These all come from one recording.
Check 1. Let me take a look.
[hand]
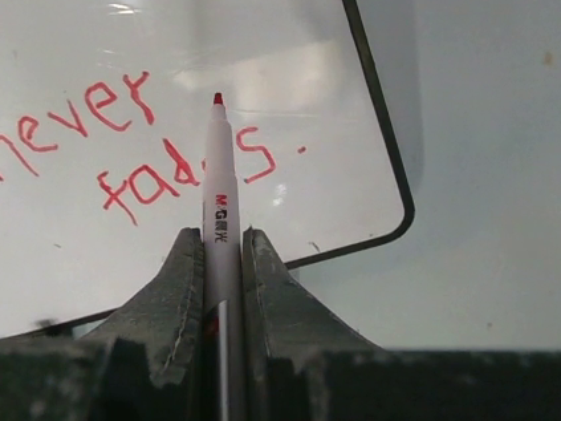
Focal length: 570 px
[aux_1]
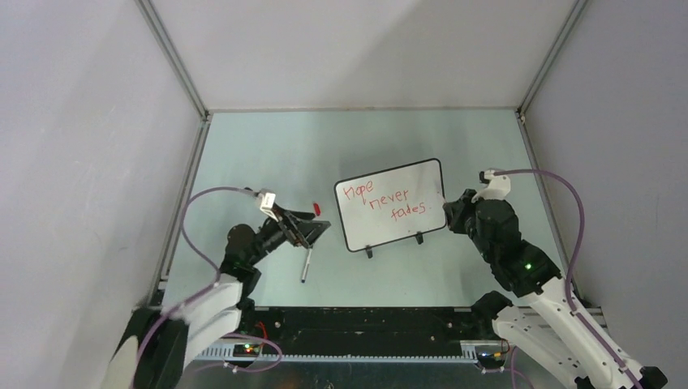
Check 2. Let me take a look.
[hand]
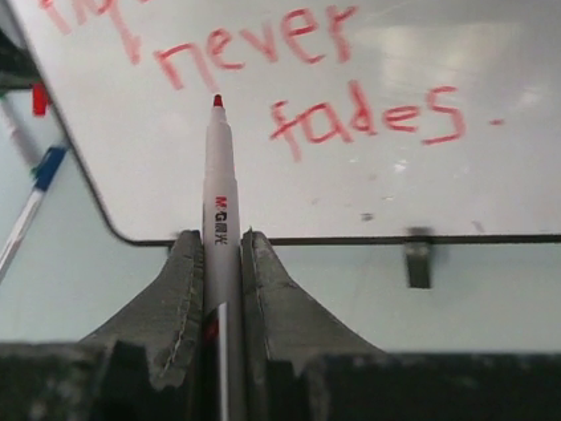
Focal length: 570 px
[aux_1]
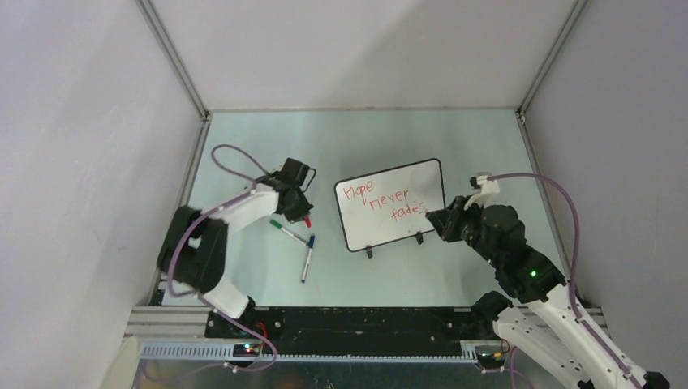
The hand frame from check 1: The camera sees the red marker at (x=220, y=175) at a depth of fifteen centimetres.
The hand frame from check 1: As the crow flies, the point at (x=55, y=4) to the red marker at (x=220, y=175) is sixteen centimetres.
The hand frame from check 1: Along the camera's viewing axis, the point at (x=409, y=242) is thirty-four centimetres out.
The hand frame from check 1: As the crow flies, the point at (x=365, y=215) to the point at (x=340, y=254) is three centimetres.
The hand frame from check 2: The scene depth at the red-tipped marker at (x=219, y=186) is fifteen centimetres.
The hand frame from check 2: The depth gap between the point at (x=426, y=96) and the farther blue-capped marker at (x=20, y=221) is eighteen centimetres.
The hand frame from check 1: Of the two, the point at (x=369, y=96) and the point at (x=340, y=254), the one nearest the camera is the point at (x=369, y=96).
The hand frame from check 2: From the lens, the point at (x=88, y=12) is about thirty centimetres away.
